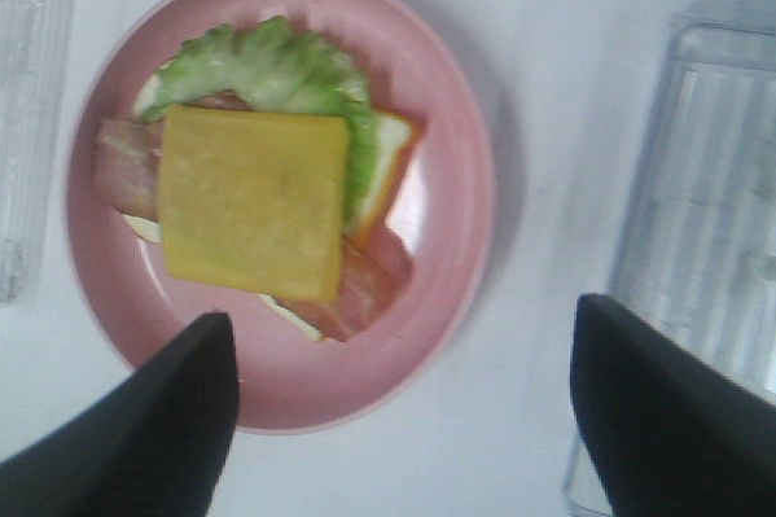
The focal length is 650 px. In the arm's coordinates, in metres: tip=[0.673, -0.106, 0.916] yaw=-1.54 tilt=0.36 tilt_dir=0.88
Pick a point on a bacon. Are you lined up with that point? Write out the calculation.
Bacon: pixel (367, 287)
Where the gripper would land: (481, 214)
Offset right in the picture: about -0.047 m
Offset up in the picture: about -0.034 m
Picture right, in the arm's axes = (cos(yaw), sin(yaw)) = (cos(-1.54), sin(-1.54)) = (0.031, -1.000)
Picture up, in the arm's axes = (-sin(yaw), cos(yaw)) = (1.000, 0.031)
Move = offset right * picture right + offset up * picture up = -0.047 * (0.031, -1.000) + (-0.034) * (1.000, 0.031) = (-0.035, 0.046) m
New position = tip + move = (0.673, -0.106) + (-0.035, 0.046) = (0.638, -0.060) m
Distance to move = sqrt((-0.035)^2 + 0.046^2) = 0.058 m
Lined up (within 0.02 m)? 0.058 >= 0.02, so no
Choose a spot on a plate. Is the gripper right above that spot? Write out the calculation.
Plate: pixel (303, 384)
Where the gripper would land: (481, 214)
Offset right in the picture: about -0.082 m
Offset up in the picture: about -0.088 m
Picture right, in the arm's axes = (cos(yaw), sin(yaw)) = (cos(-1.54), sin(-1.54)) = (0.031, -1.000)
Picture up, in the arm's axes = (-sin(yaw), cos(yaw)) = (1.000, 0.031)
Move = offset right * picture right + offset up * picture up = -0.082 * (0.031, -1.000) + (-0.088) * (1.000, 0.031) = (-0.091, 0.079) m
New position = tip + move = (0.673, -0.106) + (-0.091, 0.079) = (0.582, -0.027) m
Distance to move = sqrt((-0.091)^2 + 0.079^2) = 0.121 m
Lined up (within 0.02 m)? 0.121 >= 0.02, so no
